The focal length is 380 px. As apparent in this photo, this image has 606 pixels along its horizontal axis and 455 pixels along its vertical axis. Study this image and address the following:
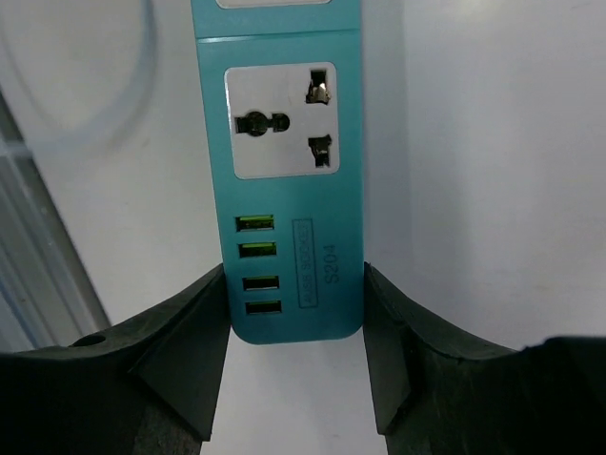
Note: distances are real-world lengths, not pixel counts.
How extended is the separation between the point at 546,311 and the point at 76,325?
282mm

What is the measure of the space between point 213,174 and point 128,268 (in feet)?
0.44

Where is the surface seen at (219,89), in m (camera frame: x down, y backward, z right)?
(-0.041, -0.112, -0.025)

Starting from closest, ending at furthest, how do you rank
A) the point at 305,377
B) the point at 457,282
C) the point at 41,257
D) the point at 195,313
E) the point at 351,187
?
the point at 195,313 < the point at 351,187 < the point at 457,282 < the point at 305,377 < the point at 41,257

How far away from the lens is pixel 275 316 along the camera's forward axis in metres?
0.14

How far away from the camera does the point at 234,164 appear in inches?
4.70

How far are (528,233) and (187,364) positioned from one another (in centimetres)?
13.8

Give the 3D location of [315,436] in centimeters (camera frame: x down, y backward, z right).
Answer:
(13.3, -23.7, 0.8)

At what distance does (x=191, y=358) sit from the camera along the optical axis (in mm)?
97

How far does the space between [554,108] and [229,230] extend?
123 millimetres

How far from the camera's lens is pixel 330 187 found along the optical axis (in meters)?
0.12

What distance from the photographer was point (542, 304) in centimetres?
16.1

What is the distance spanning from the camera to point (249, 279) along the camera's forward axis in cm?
13.1

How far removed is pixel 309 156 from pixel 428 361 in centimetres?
7.3

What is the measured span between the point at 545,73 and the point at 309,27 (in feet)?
0.28

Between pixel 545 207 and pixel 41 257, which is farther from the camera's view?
pixel 41 257

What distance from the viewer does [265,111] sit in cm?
11.3

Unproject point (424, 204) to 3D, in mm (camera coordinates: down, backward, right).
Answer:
(-10, -158, 52)

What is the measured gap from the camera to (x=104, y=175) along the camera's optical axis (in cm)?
20.1

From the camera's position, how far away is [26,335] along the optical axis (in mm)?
281

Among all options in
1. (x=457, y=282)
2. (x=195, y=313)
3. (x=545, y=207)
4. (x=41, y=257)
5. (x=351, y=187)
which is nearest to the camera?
(x=195, y=313)

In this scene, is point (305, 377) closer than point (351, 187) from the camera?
No

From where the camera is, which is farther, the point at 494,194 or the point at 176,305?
the point at 494,194
